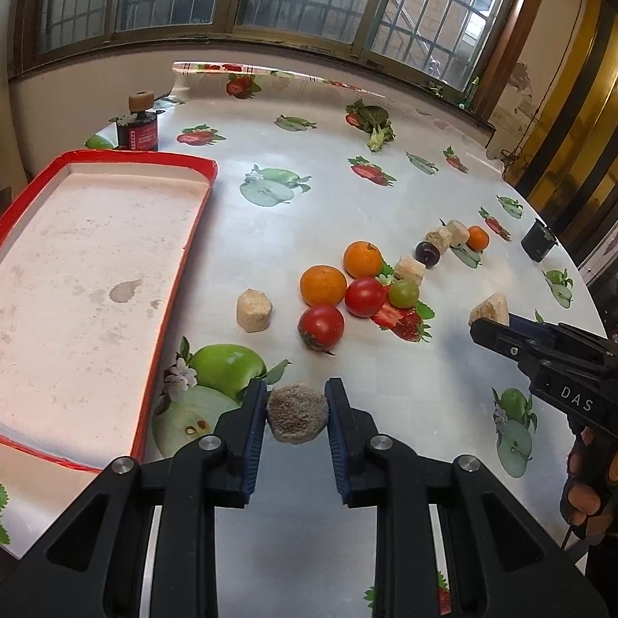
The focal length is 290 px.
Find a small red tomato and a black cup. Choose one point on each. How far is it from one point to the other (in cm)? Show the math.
Small red tomato: pixel (365, 294), depth ≈ 21.6 cm
Black cup: pixel (540, 239), depth ≈ 38.5 cm
Gap across the image ≈ 41.6 cm
Depth gap = 38.5 - 21.6 = 16.9 cm
Straight-line distance = sqrt(gap across the image^2 + depth gap^2) = sqrt(41.6^2 + 16.9^2) = 44.9 cm
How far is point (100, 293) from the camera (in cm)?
18.8
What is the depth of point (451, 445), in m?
0.184
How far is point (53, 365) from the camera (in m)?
0.147
